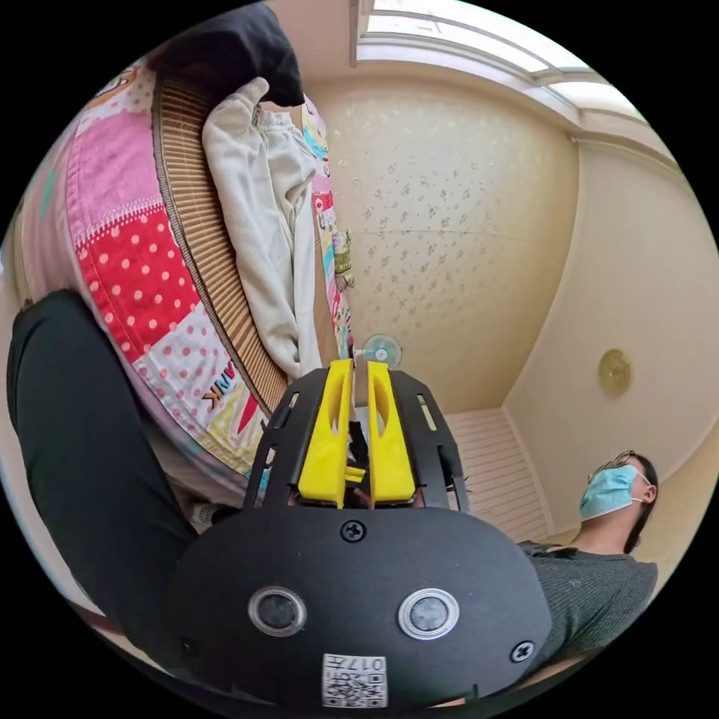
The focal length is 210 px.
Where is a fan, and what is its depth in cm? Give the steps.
Position in the image: (380, 348)
Edge pixels: (362, 345), (402, 354)
Span in pixels = sqrt((402 - 362)^2 + (354 - 345)^2) = 41 px
Physical span ≈ 40.3 cm
Distance = focal length * physical span / span in pixels = 210 * 40.3 / 41 = 206.4 cm
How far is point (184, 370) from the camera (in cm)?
18.8
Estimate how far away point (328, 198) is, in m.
1.24
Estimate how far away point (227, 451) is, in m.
0.27
